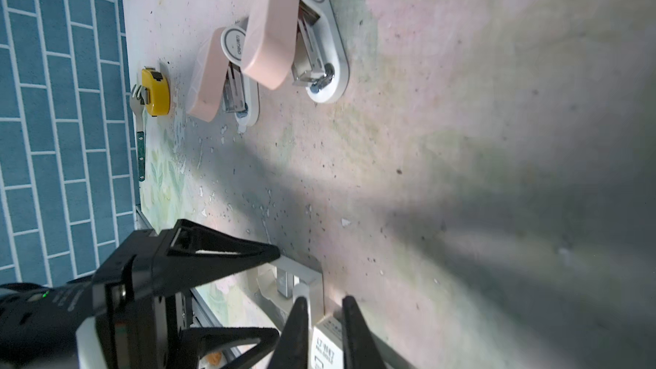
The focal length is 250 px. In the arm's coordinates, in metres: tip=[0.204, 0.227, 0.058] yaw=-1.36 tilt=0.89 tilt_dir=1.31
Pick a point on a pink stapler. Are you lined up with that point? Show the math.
Pink stapler: pixel (290, 32)
Where the gripper would land if lowered vertically: (387, 265)
Error right in the image ≈ -0.028 m
Error up in the image ≈ 0.104 m
Image right, in the arm's axes = (cos(yaw), sin(yaw)) = (cos(-1.36), sin(-1.36)) = (0.209, -0.978)
Image up, in the arm's axes = (-sin(yaw), cos(yaw)) = (0.978, 0.209)
Move = error right × image right + error up × image up = -0.028 × (0.209, -0.978) + 0.104 × (0.978, 0.209) = (0.096, 0.049) m
New position = tip + move = (0.204, 0.227) + (0.096, 0.049) = (0.300, 0.276) m
Distance to move = √(0.096² + 0.049²) = 0.108 m
Lined up (within 0.02 m)? 0.108 ≥ 0.02, so no
